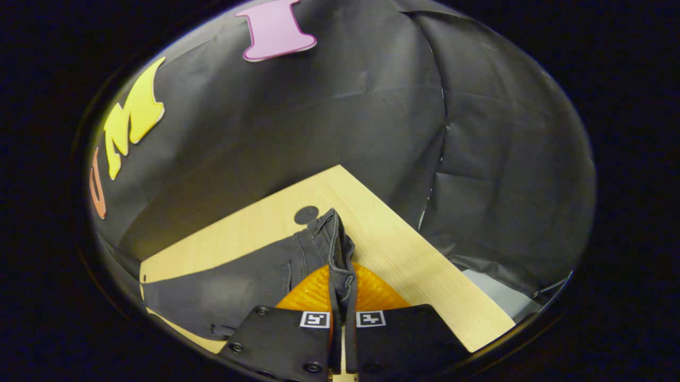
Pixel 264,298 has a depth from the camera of 18 centimeters.
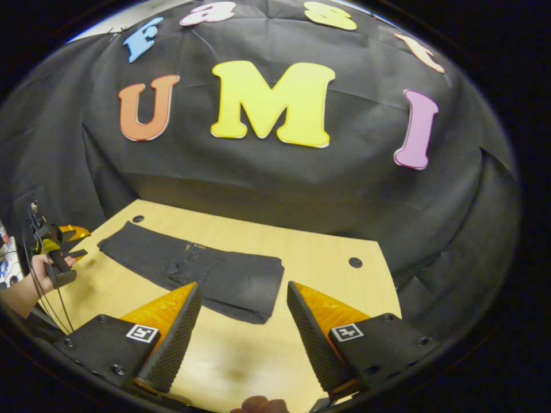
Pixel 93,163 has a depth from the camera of 54 centimeters.
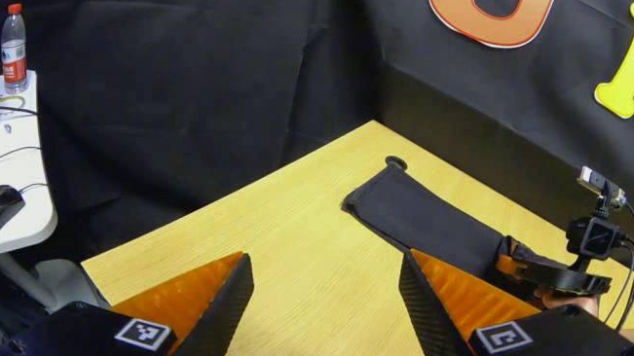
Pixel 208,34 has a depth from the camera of 59 centimeters.
